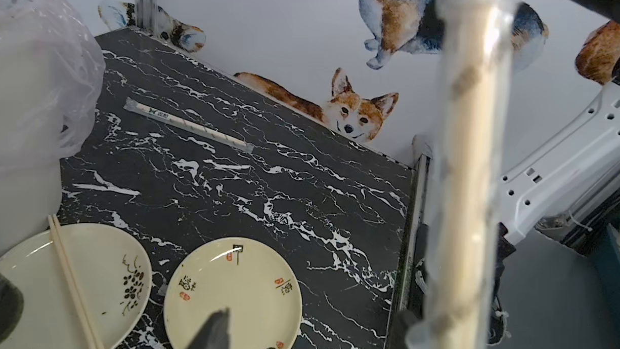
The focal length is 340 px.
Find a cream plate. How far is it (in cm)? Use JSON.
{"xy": [234, 276], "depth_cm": 40.9}
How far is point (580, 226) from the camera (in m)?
0.62
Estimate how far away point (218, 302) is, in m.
0.38
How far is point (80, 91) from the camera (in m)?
0.32
